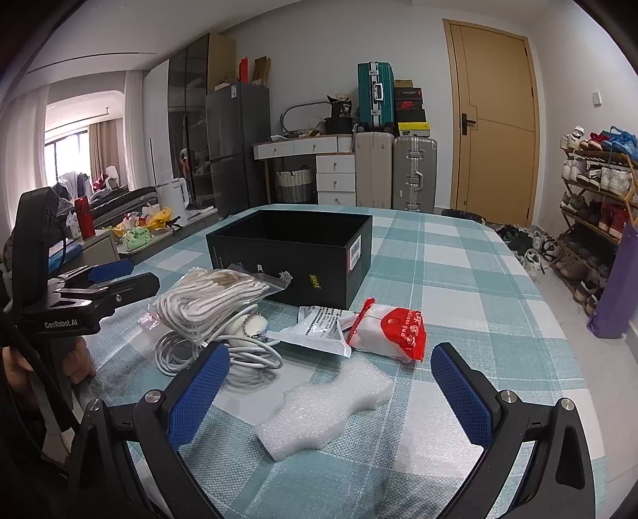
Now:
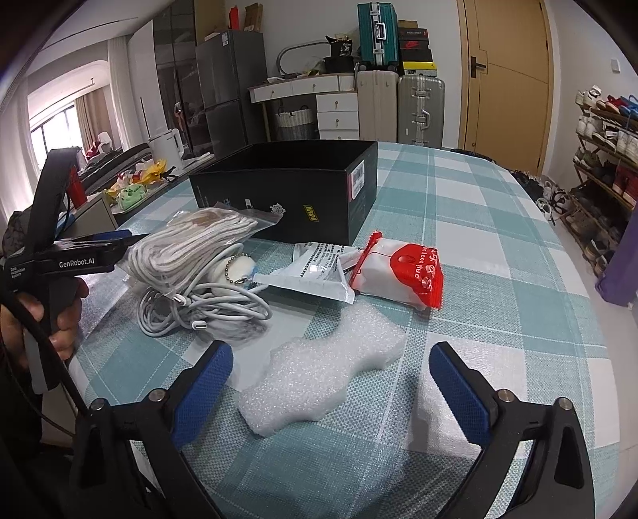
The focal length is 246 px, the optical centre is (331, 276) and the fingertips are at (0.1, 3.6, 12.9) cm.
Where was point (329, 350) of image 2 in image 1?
[332, 391]
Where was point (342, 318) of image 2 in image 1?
[341, 368]
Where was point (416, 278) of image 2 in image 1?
[402, 336]
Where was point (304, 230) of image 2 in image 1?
[307, 295]
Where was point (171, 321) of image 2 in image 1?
[191, 364]
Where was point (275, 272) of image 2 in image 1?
[284, 330]
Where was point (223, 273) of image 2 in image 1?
[241, 328]
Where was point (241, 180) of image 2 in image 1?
[254, 247]
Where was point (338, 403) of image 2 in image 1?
[338, 434]
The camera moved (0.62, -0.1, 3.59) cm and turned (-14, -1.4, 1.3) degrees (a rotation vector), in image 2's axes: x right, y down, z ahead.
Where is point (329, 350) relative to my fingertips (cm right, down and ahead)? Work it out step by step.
Same point in image 1: (332, 391)
Lens distortion: too large to triangulate
Depth by eye ≈ 12.0 cm
Right of the camera = (x − centre x) × depth ÷ focal length = (329 − 331) × 12.0 ÷ 246 = -0.1 cm
Down from the camera = (y − centre y) × depth ÷ focal length = (350 − 276) × 12.0 ÷ 246 = 3.6 cm
From the fingertips = (right, down, depth) − fingertips = (-0.1, 3.6, 12.0) − (0.1, 3.6, 12.9) = (-0.2, 0.0, -0.9) cm
Would the fingertips close on that exact spot? yes
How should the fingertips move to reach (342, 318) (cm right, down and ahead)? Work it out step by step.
Same point in image 1: (341, 368)
Lens distortion: too large to triangulate
Depth by eye ≈ 13.5 cm
Right of the camera = (x − centre x) × depth ÷ focal length = (342 − 331) × 13.5 ÷ 246 = 0.6 cm
Down from the camera = (y − centre y) × depth ÷ focal length = (318 − 276) × 13.5 ÷ 246 = 2.3 cm
From the fingertips = (right, down, depth) − fingertips = (0.6, 2.3, 13.5) − (0.1, 3.6, 12.9) = (0.5, -1.3, 0.6) cm
Would the fingertips close on that exact spot? maybe
